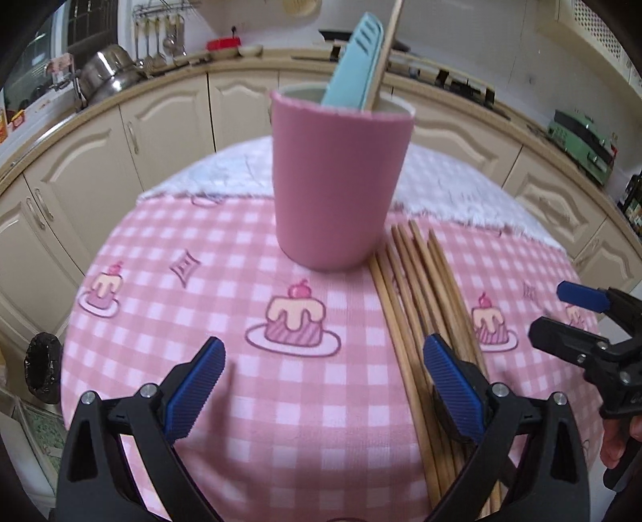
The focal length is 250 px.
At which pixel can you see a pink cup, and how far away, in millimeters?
[340,181], 119 millimeters

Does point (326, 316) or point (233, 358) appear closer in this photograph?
point (233, 358)

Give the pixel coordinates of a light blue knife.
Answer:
[352, 68]

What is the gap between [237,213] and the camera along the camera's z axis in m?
0.202

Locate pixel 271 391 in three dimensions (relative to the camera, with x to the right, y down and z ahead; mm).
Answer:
(-28, 65, 118)

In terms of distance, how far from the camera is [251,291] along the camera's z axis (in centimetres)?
15.6

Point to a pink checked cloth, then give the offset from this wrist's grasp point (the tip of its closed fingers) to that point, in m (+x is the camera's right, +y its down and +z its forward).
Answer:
[201,321], offset (-0.076, -0.002, 0.007)

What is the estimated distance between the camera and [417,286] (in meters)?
0.167

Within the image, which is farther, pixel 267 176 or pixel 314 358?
pixel 267 176

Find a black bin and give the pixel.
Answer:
[42, 368]

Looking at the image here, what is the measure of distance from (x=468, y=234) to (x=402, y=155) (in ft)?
0.468

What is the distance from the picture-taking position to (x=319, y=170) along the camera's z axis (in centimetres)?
11.6

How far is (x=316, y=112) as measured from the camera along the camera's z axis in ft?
0.303

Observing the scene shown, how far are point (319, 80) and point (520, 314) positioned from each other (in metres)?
0.814

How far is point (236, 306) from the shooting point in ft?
0.486

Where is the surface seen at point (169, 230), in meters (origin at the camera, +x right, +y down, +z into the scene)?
(-0.133, -0.033, 0.183)

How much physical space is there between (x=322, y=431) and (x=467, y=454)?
88mm

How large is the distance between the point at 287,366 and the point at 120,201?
1030 millimetres

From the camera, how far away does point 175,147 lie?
845mm

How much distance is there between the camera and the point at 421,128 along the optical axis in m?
0.594

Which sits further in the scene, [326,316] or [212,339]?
[326,316]
